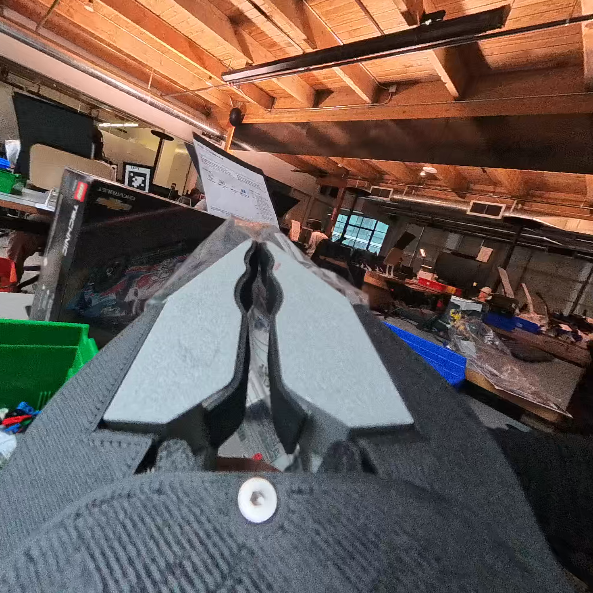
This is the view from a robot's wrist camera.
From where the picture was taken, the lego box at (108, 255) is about 37.1 centimeters away.
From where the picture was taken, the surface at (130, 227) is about 38.0 centimeters away.
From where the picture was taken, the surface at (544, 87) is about 370.9 centimeters away.
